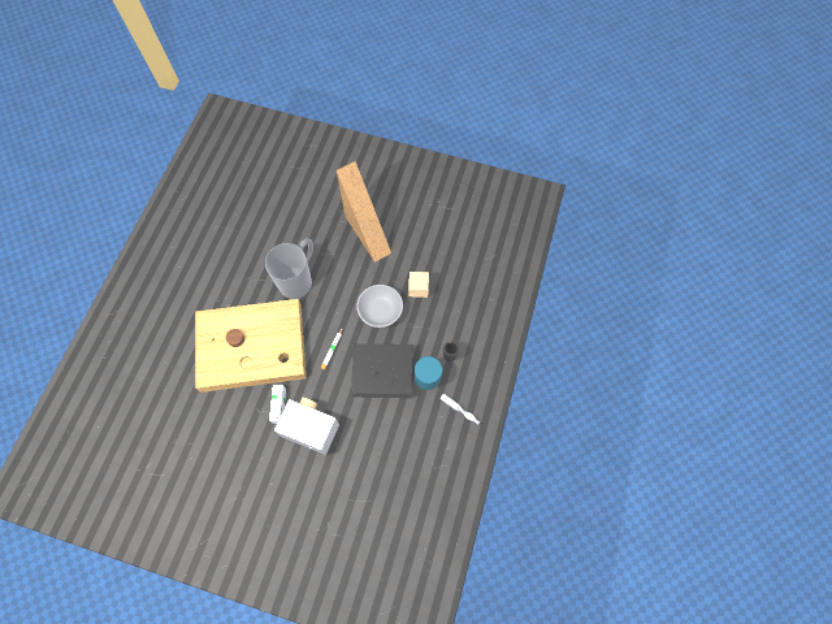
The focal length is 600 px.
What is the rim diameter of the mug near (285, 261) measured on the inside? 3.0 inches
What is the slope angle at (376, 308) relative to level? 2°
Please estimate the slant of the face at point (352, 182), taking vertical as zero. 36°
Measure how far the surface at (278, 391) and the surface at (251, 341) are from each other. 4.6 inches
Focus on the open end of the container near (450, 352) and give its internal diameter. 0.9 inches
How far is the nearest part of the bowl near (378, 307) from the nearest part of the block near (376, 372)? 1.4 inches
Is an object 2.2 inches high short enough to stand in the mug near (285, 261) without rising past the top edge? Yes
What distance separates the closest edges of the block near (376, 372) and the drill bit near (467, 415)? 2.1 inches
